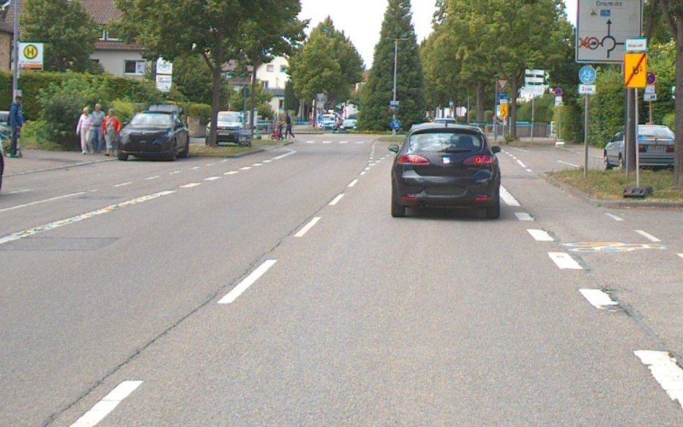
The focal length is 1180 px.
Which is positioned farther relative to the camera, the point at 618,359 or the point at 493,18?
the point at 493,18

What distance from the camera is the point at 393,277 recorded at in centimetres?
1143

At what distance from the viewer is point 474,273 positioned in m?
11.7

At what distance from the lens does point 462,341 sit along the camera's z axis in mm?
8205

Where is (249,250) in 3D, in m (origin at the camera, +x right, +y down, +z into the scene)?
(-1.05, 0.40, 13.88)

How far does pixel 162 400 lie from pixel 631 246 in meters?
9.02

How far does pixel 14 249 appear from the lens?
13.9 metres

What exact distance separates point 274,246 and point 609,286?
187 inches

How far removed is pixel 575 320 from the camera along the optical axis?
9.03m

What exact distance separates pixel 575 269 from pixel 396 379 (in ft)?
18.0

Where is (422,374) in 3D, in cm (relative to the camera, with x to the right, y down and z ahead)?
(49, 92, 718)

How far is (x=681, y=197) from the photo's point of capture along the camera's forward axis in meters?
21.5

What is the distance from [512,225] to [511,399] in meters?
10.8

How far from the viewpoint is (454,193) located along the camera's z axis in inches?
694

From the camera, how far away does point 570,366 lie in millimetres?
7368

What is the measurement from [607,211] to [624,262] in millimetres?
7180

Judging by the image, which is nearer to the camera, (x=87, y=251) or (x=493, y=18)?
(x=87, y=251)

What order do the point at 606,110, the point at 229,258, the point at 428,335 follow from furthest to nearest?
the point at 606,110, the point at 229,258, the point at 428,335

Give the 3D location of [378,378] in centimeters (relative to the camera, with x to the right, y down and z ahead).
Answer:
(23, 93, 715)

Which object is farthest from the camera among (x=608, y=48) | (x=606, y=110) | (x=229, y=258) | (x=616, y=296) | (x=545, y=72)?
(x=545, y=72)

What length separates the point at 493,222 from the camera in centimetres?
1795

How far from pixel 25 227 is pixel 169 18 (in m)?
30.7

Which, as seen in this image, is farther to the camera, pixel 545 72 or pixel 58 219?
pixel 545 72
